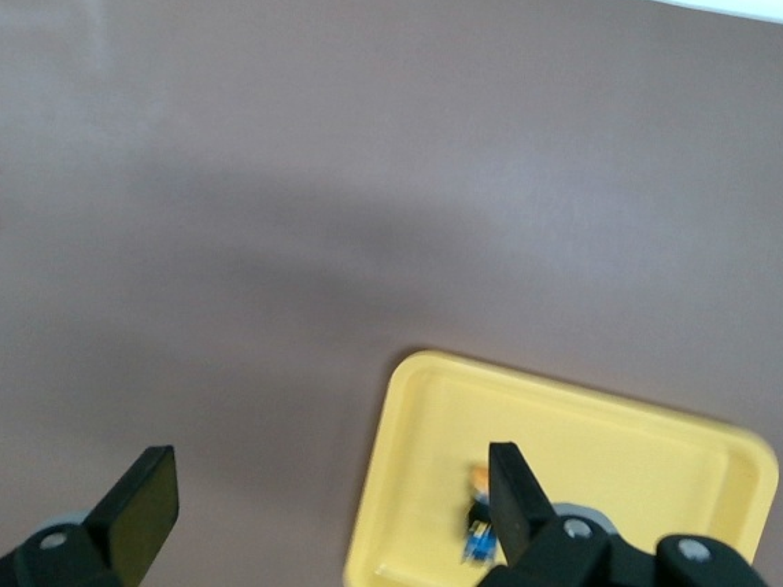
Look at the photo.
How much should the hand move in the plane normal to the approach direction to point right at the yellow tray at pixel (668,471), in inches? Right by 11.2 inches; down by 6.6 inches
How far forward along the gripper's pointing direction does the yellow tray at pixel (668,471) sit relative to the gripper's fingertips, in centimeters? 29.2 centimeters
